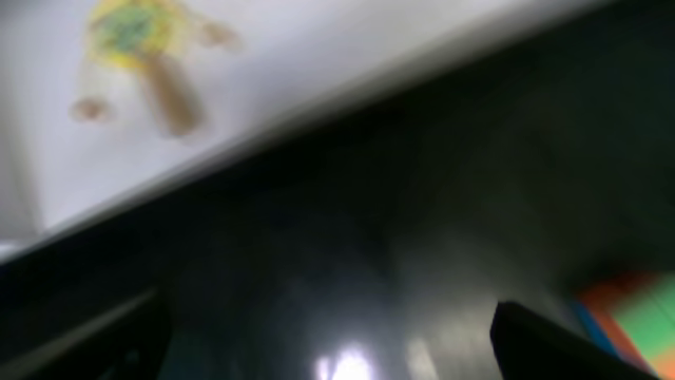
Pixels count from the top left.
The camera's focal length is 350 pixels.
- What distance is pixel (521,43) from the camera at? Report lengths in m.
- Pixel (521,43) sits about 0.229 m away.
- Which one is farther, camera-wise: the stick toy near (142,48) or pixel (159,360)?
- The stick toy near (142,48) is further away.
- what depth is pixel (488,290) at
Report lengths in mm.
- It's about 223 mm away.
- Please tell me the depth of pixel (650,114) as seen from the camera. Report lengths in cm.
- 21.7 cm or so.
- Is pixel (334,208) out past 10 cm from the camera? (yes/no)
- Yes
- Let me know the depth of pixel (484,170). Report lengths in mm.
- The camera is 228 mm from pixel (484,170).
